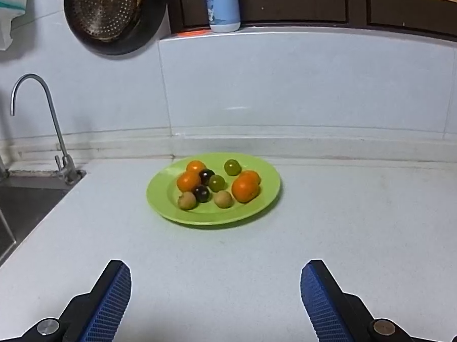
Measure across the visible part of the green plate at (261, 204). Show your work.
Actual size ≈ 22.0 cm
Edge pixels: (146, 190), (281, 190)
Size in pixels = 281 − 146 = 135 px
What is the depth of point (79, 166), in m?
0.67
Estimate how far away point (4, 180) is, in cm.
68.8
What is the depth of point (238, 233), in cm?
42.4
